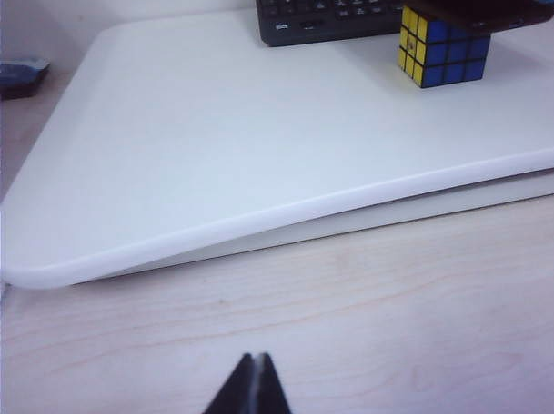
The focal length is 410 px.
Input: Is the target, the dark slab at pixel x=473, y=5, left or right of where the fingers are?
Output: right
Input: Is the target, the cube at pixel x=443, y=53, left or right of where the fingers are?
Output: right
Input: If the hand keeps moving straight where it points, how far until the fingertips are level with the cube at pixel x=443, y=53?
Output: About 284 mm.
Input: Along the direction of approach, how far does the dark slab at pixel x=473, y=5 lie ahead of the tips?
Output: About 263 mm, forward only.
